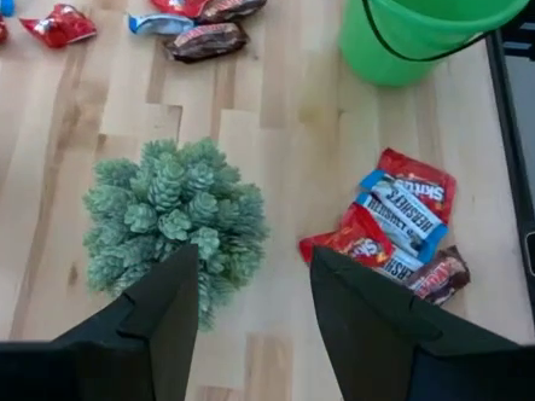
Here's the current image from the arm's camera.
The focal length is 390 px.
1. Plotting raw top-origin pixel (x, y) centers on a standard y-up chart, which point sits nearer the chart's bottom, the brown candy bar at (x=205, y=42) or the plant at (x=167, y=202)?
The brown candy bar.
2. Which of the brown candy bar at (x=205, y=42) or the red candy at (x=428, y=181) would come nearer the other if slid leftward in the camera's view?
The red candy.
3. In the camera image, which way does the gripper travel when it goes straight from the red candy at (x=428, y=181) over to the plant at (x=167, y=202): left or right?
Left.
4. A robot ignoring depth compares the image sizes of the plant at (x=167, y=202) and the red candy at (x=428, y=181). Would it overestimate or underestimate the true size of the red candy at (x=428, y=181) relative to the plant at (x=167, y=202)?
Underestimate.
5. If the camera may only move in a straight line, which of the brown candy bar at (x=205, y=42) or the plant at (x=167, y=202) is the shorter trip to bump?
The plant.
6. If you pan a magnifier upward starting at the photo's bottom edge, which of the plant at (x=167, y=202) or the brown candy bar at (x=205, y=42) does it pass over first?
The plant.
